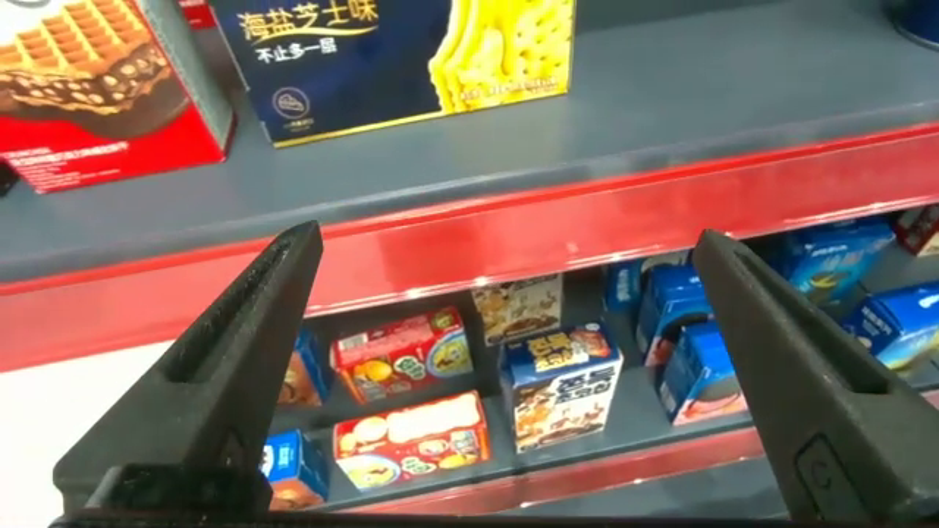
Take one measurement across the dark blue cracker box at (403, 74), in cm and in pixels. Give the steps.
Actual span ≈ 16.3 cm
Edges: (239, 74), (570, 74)
Apparent span = 570 − 239 = 331 px
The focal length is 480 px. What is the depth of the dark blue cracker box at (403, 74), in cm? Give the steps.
Distance = focal length × actual span ÷ apparent span = 480 × 16.3 ÷ 331 = 23.6 cm
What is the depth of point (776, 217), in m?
0.236
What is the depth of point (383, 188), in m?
0.225
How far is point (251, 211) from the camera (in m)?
0.224
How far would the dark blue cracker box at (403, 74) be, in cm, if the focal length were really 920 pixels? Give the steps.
Distance = focal length × actual span ÷ apparent span = 920 × 16.3 ÷ 331 = 45.3 cm
